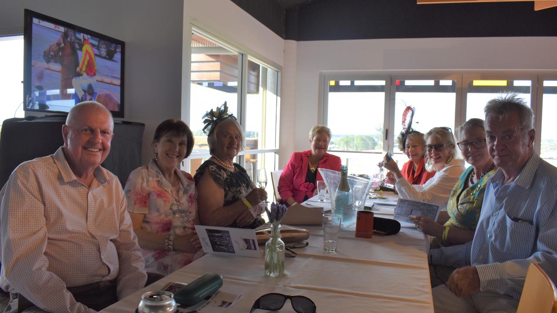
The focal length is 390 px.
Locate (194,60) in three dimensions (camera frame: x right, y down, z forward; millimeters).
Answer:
(-837, -954, 3906)

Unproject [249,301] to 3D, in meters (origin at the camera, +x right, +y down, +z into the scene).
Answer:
(-0.09, 0.44, 1.18)

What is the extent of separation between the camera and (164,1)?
3588 millimetres

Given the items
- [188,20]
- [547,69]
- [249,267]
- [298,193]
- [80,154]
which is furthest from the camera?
[547,69]

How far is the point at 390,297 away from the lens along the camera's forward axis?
1.25 m

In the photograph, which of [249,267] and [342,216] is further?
[342,216]

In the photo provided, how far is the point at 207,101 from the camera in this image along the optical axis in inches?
170

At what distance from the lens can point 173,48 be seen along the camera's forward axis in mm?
3582

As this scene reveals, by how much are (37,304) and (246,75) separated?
410 centimetres

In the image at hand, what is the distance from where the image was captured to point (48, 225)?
5.27 ft

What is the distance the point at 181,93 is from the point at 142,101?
1.41ft

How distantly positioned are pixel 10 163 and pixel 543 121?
686 cm

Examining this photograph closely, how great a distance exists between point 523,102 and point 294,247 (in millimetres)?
1270

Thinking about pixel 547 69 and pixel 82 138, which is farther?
pixel 547 69

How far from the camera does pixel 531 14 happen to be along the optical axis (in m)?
5.75

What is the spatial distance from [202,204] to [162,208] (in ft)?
0.81

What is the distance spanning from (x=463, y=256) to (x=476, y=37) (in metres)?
4.85

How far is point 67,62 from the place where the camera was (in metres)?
3.21

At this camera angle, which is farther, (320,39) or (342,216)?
(320,39)

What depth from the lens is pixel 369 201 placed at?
10.5 ft

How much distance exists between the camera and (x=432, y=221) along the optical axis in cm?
230

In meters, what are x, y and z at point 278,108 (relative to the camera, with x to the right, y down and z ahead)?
(0.00, -0.79, 6.52)

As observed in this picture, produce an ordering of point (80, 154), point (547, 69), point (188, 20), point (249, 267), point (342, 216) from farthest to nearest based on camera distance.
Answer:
point (547, 69) > point (188, 20) > point (342, 216) > point (80, 154) > point (249, 267)
